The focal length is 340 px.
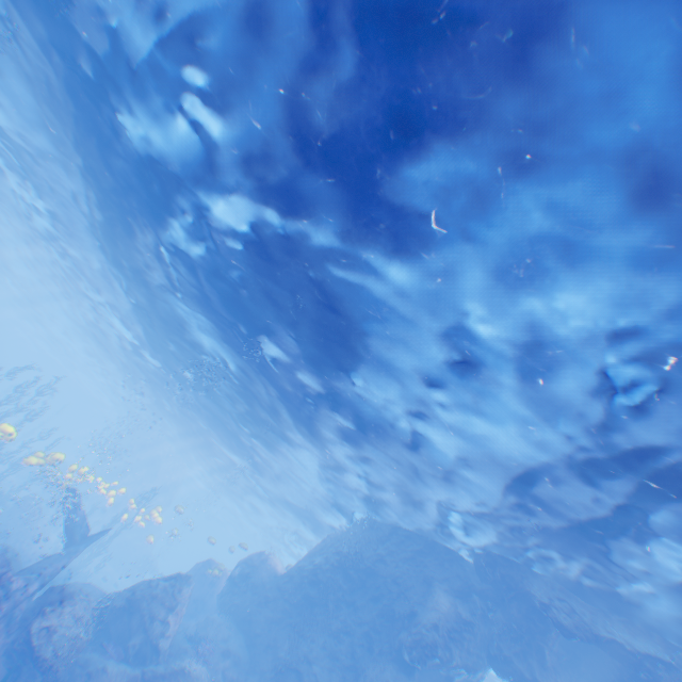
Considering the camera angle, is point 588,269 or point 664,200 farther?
point 588,269

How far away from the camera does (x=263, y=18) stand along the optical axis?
22.1 feet

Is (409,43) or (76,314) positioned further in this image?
(76,314)

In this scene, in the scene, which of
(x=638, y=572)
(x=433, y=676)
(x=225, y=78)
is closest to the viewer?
(x=225, y=78)

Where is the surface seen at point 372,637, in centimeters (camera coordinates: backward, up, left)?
(-1538, -1339, -142)

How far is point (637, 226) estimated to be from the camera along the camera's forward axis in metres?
5.41

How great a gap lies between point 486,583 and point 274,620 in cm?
1073

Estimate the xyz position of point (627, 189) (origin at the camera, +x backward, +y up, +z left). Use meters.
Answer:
(-5.21, 2.32, -4.38)

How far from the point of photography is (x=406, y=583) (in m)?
16.1

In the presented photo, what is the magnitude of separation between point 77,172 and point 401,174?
1565 centimetres

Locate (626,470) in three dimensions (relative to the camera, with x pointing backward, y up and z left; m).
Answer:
(-8.20, -3.11, -6.85)

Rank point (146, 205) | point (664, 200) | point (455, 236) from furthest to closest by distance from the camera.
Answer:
point (146, 205) > point (455, 236) > point (664, 200)

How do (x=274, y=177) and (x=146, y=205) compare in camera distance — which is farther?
(x=146, y=205)

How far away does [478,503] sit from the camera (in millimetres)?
12625

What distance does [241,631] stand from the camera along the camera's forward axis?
18.0 metres

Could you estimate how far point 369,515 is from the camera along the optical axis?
19.8 m

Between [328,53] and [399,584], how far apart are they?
19.8 m

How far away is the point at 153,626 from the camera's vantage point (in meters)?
14.4

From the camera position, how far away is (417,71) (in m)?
5.84

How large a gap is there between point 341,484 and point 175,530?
1231cm

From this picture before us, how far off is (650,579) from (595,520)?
2.47 meters

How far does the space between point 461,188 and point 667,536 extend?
1013 centimetres

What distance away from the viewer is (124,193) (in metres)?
13.8
